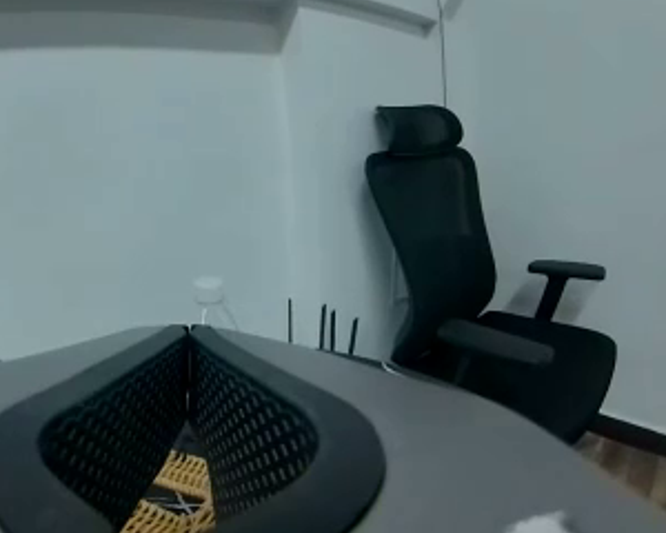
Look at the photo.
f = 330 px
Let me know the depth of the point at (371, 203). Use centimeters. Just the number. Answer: 106.6
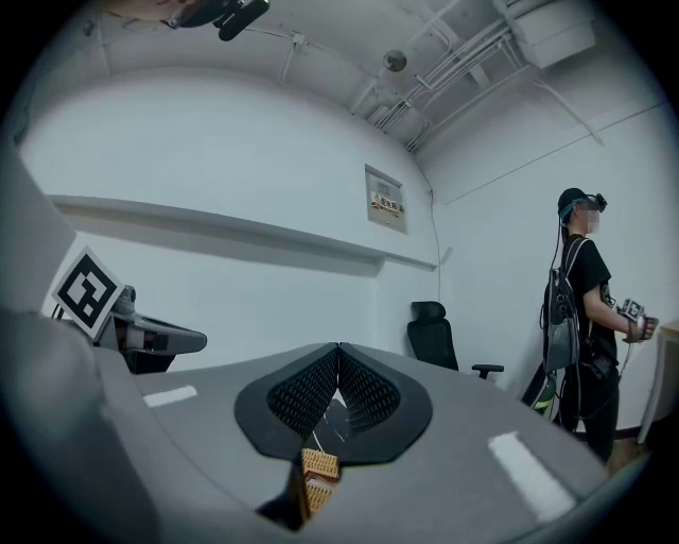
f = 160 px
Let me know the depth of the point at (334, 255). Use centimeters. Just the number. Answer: 102.3
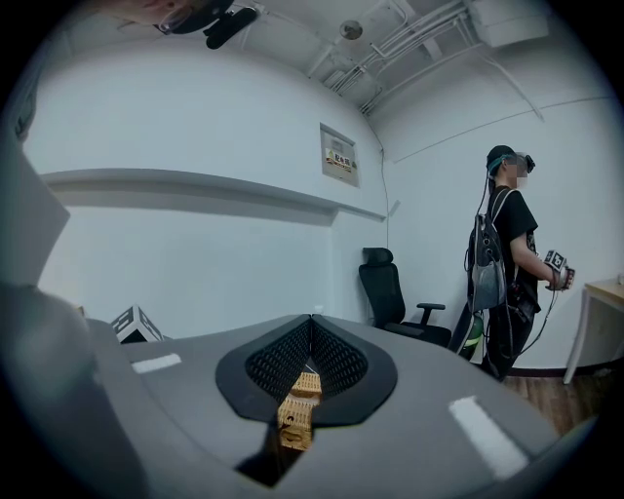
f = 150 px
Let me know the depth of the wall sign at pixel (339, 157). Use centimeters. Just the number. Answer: 118.7
